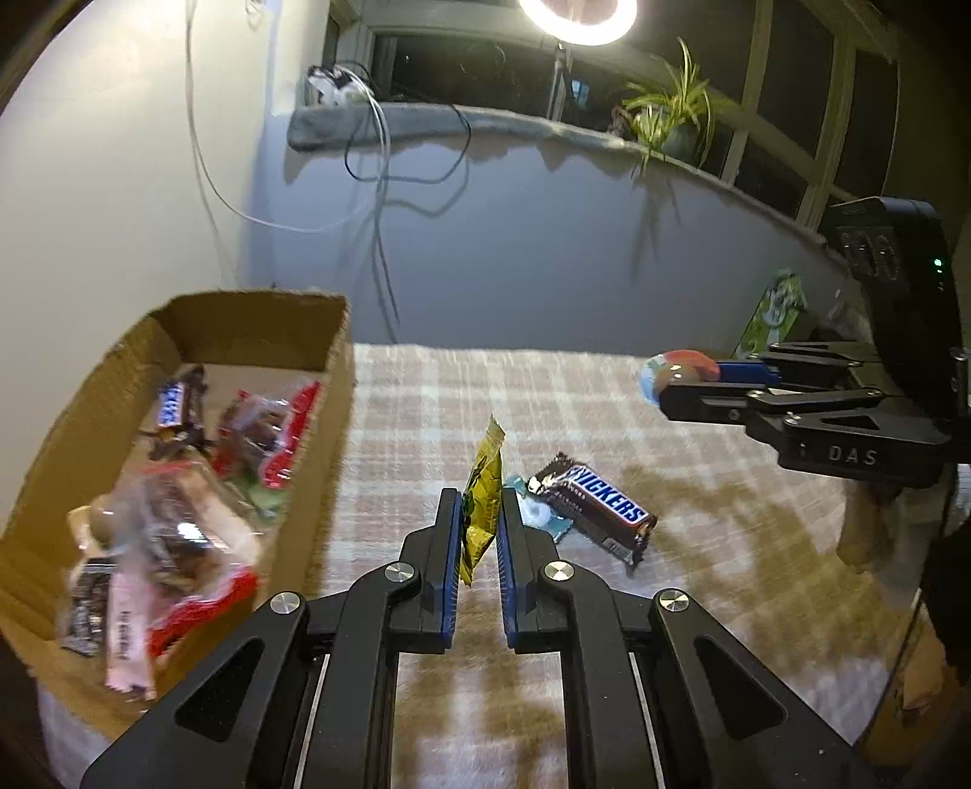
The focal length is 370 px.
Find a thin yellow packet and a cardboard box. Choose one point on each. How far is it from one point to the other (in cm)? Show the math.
Thin yellow packet: pixel (480, 499), depth ≈ 10.8 cm
Cardboard box: pixel (274, 329), depth ≈ 23.2 cm
Offset in the image plane ≈ 16.5 cm
Depth offset = 23.2 − 10.8 = 12.4 cm
Straight-line distance = √(offset in the image plane² + depth offset²) = √(16.5² + 12.4²) = 20.6 cm
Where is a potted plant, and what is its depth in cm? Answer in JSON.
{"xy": [672, 124], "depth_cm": 46.2}
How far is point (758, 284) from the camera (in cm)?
73.5
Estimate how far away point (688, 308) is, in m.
0.769
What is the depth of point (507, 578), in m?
0.078
